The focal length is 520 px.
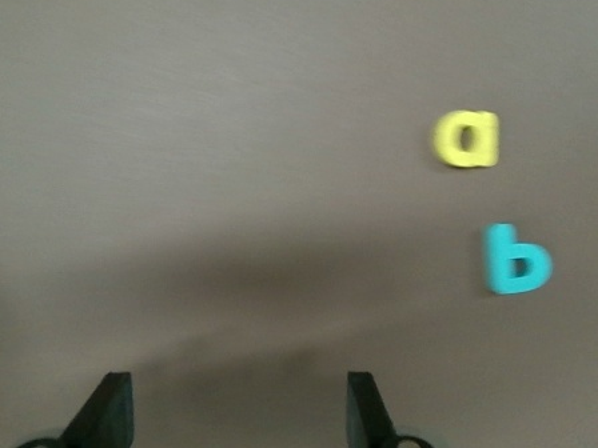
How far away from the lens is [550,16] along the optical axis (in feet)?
0.775

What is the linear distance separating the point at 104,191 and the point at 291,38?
10.5 cm

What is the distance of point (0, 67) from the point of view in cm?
20.7

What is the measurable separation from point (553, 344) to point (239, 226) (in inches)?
6.14

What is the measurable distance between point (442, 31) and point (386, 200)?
0.080m

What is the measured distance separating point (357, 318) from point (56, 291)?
0.131 metres

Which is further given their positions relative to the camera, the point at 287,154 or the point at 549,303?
the point at 549,303

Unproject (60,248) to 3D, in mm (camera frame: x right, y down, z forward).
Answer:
(-102, 11, 216)

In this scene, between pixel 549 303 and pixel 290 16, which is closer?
pixel 290 16

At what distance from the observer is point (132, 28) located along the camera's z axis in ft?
0.699

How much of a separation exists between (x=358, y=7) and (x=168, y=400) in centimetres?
19.2

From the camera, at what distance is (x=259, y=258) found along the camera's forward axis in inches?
8.96

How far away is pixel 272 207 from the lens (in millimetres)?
227

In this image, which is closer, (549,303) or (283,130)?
(283,130)

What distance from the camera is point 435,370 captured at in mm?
242

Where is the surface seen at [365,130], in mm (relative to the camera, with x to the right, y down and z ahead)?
(29, -42, 229)

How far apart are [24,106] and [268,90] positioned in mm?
104

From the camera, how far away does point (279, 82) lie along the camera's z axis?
0.223 metres

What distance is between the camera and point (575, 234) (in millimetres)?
246

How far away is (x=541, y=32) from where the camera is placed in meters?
0.236

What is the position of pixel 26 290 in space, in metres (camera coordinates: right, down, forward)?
(-0.116, 0.028, 0.215)
